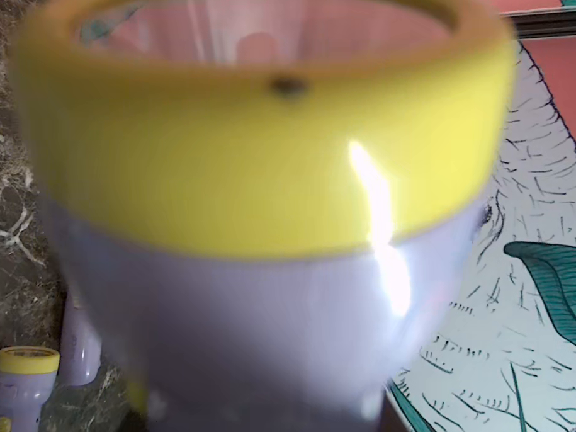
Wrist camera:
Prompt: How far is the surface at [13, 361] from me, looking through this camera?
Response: About 32.2cm.

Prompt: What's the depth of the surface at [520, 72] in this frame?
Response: About 75.8cm.

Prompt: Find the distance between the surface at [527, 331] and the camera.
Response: About 70.7cm.

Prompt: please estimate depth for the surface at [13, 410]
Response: About 32.2cm.

